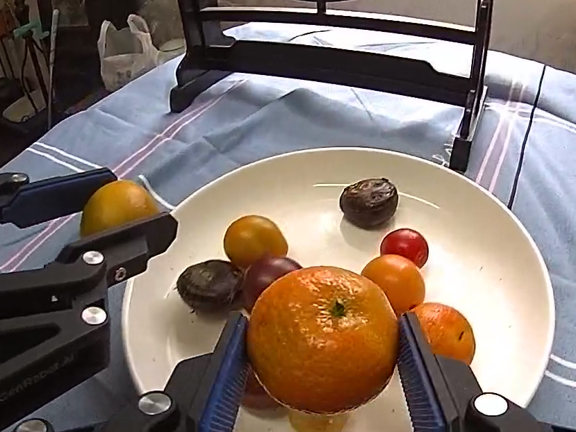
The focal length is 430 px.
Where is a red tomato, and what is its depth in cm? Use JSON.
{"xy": [404, 242], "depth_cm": 26.3}
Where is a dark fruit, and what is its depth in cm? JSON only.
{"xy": [369, 201], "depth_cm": 29.7}
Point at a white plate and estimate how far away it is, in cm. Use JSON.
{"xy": [486, 267], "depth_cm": 27.0}
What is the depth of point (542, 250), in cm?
29.5
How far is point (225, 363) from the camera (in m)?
0.096
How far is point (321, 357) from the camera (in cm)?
10.1
